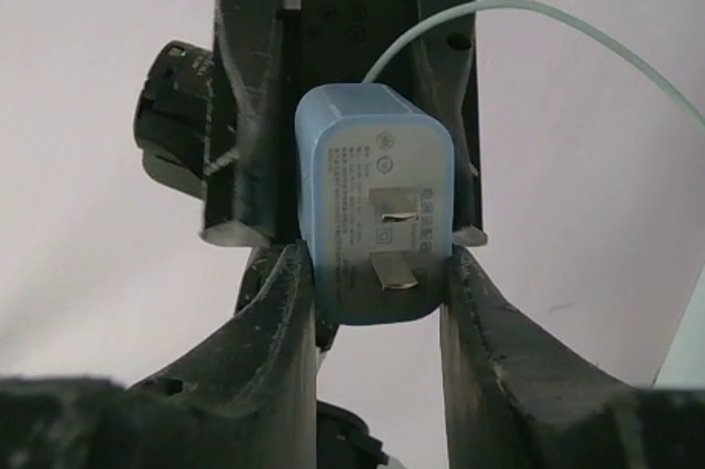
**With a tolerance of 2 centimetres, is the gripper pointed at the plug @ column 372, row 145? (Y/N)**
N

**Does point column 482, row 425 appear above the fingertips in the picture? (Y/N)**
N

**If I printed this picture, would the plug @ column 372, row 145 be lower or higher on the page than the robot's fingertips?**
higher

